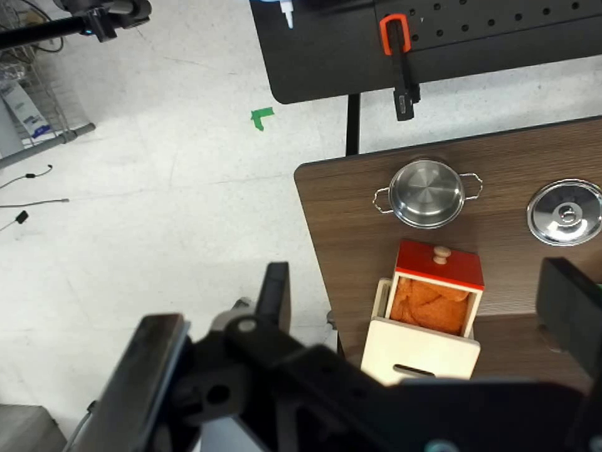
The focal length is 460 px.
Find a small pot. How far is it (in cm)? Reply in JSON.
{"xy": [426, 186], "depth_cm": 65.7}
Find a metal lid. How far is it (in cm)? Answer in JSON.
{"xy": [568, 206], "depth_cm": 62.4}
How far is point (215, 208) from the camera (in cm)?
176.5
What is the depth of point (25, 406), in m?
2.774
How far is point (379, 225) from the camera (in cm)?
71.1
